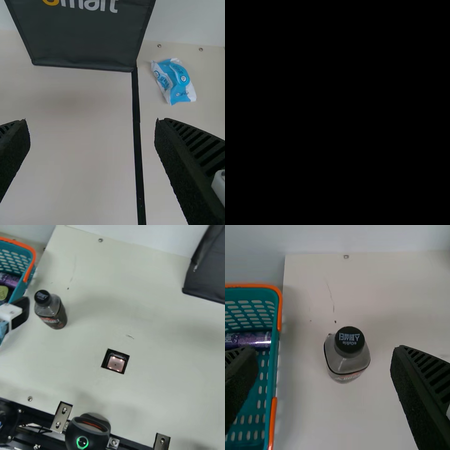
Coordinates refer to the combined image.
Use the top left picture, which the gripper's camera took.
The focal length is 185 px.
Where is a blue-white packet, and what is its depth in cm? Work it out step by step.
Location: (173, 81)
Endpoints: (159, 87), (188, 74)
Size in the image = sqrt((188 - 159)**2 + (87 - 74)**2) = 32 px
True size ~ 8.2 cm
Depth = focal length * true size / size in the image = 185 * 8.2 / 32 = 47.4 cm
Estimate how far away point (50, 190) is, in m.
0.387
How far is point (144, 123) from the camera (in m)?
0.471
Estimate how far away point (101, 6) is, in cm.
36.1
